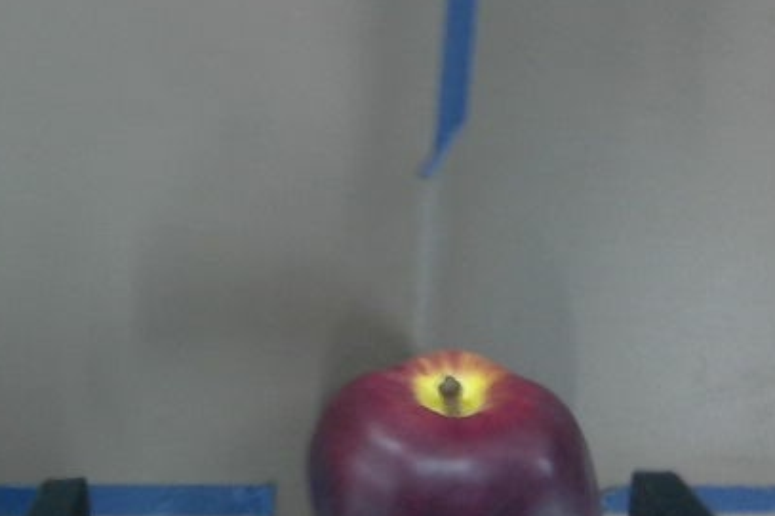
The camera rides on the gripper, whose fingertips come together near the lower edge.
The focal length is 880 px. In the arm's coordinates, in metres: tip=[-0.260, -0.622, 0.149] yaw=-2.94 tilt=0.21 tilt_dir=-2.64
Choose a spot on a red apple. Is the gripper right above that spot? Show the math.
Red apple: pixel (456, 499)
Going straight down, the gripper lands at: (241, 326)
Error right in the picture: about 0.050 m
Error up in the picture: about -0.039 m
Picture right, in the arm's axes = (cos(yaw), sin(yaw)) = (cos(-2.94), sin(-2.94)) = (-0.980, -0.200)
Picture up, in the arm's axes = (-sin(yaw), cos(yaw)) = (0.200, -0.980)
Move = error right * picture right + error up * picture up = 0.050 * (-0.980, -0.200) + (-0.039) * (0.200, -0.980) = (-0.057, 0.028) m
New position = tip + move = (-0.260, -0.622) + (-0.057, 0.028) = (-0.317, -0.594) m
Distance to move = sqrt((-0.057)^2 + 0.028^2) = 0.064 m
Lined up (within 0.02 m)? 0.064 >= 0.02, so no
